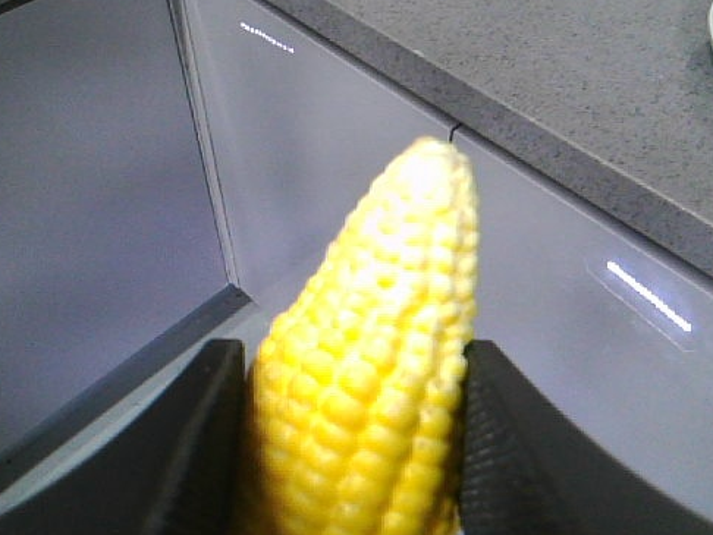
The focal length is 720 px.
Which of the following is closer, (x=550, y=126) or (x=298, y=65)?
(x=550, y=126)

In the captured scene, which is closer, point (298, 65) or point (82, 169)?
point (298, 65)

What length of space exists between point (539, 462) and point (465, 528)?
3.3 centimetres

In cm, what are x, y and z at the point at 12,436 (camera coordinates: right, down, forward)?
(-57.4, 28.0, 125.0)

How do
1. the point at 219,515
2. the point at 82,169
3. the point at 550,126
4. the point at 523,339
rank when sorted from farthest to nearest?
the point at 82,169, the point at 523,339, the point at 550,126, the point at 219,515

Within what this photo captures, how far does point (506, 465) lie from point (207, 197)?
1.138 m

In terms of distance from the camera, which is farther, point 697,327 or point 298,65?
point 298,65

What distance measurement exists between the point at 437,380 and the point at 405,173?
0.032m

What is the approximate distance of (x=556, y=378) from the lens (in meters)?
0.728

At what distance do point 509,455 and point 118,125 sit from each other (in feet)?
3.047

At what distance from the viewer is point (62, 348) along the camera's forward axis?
3.895 ft

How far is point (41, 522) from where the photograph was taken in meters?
0.070

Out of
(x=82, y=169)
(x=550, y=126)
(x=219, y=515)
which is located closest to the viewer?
(x=219, y=515)

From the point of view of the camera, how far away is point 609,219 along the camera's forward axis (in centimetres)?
55.4

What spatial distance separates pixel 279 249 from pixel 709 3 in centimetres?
72.0

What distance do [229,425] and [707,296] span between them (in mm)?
489

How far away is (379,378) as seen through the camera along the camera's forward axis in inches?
4.15

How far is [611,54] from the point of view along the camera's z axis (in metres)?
0.591

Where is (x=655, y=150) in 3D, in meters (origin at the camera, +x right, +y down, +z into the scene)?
(0.216, -0.085, 0.526)

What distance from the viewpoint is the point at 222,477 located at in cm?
10.1

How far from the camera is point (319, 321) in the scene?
0.357ft

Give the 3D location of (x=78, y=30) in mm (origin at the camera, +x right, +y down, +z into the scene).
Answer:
(-306, -262, 788)

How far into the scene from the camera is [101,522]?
2.74 inches
